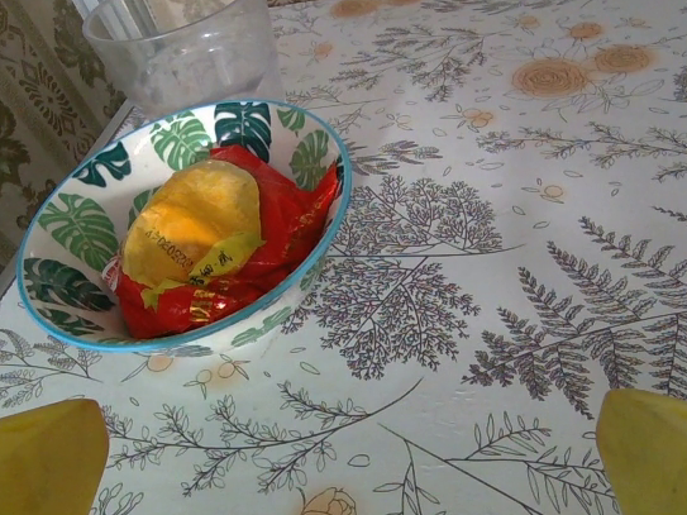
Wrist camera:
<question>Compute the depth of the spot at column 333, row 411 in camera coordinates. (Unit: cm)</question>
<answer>17.3cm.</answer>
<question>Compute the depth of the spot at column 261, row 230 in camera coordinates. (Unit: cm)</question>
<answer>17.7cm.</answer>
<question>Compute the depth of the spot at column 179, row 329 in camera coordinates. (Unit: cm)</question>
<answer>16.5cm.</answer>
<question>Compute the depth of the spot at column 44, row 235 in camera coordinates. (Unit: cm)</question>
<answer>18.3cm.</answer>
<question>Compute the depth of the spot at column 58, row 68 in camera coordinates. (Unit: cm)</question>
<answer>38.5cm.</answer>
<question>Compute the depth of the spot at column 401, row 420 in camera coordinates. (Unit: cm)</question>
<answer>16.6cm.</answer>
